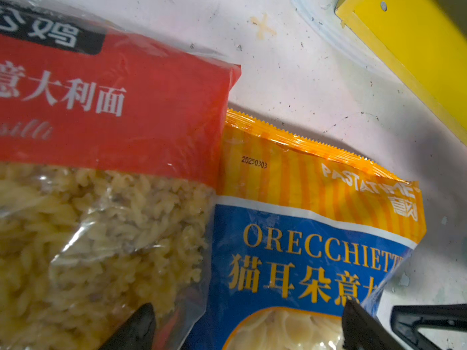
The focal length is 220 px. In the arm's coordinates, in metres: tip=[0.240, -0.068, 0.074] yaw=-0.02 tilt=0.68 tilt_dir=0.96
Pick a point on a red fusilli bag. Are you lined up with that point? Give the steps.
Red fusilli bag: at (74, 101)
Where the gripper would land, going straight down: (228, 293)
Gap right in the image: about -0.067 m
Gap up in the image: about 0.081 m
Image right, in the arm's axes = (cos(yaw), sin(yaw)) = (cos(-0.02), sin(-0.02)) = (1.000, -0.020)
Image up, in the arm's axes = (-sin(yaw), cos(yaw)) = (0.020, 1.000)
Move = gap right * image right + gap up * image up = -0.067 * (1.000, -0.020) + 0.081 * (0.020, 1.000) = (-0.065, 0.082) m
Goal = tip + move = (0.240, -0.068) + (-0.065, 0.082) = (0.175, 0.014) m
Length of the move = sqrt((-0.065)^2 + 0.082^2) = 0.105 m
Lined up (within 0.02 m)? 0.105 >= 0.02, so no
